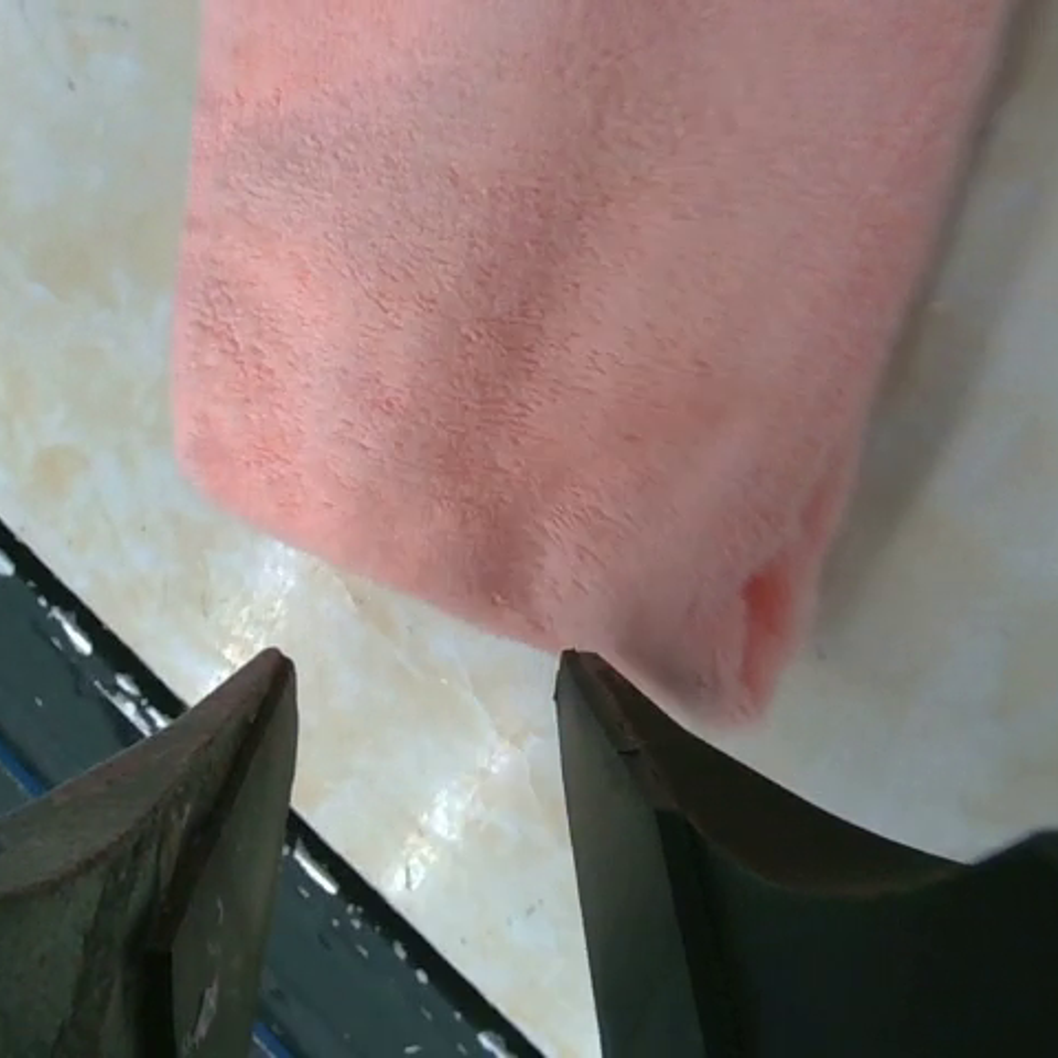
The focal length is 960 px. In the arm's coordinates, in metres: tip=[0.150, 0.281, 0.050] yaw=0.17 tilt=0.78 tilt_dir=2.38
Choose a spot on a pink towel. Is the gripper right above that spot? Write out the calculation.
Pink towel: pixel (569, 210)
Where the gripper would land: (496, 624)
Offset right in the image ≈ 0.015 m
Offset up in the image ≈ 0.068 m
Image right, in the arm's axes = (cos(yaw), sin(yaw)) = (cos(0.17), sin(0.17)) = (0.986, 0.169)
Image up, in the arm's axes = (-sin(yaw), cos(yaw)) = (-0.169, 0.986)
Move = offset right * image right + offset up * image up = 0.015 * (0.986, 0.169) + 0.068 * (-0.169, 0.986) = (0.003, 0.070) m
New position = tip + move = (0.150, 0.281) + (0.003, 0.070) = (0.153, 0.351) m
Distance to move = sqrt(0.003^2 + 0.070^2) = 0.070 m
Lined up (within 0.02 m)? 0.070 >= 0.02, so no
